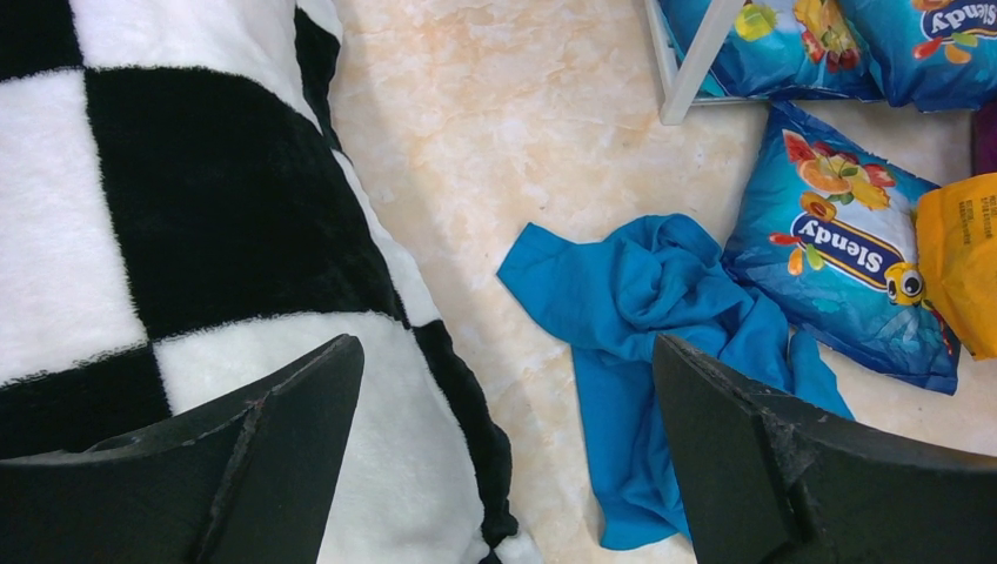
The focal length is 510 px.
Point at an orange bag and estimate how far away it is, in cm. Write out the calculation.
Position in the image: (957, 208)
Opposite edges: (956, 183), (956, 335)
Apparent size = 335 - 183 = 152 px
True size: about 10.7 cm
Depth = focal length * true size / apparent size = 510 * 10.7 / 152 = 35.9 cm
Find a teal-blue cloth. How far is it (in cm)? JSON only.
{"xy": [617, 290], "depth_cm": 36.6}
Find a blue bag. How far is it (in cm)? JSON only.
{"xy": [822, 246], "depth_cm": 36.9}
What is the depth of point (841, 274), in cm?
36.6
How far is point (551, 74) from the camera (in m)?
0.48
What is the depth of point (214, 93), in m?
0.26
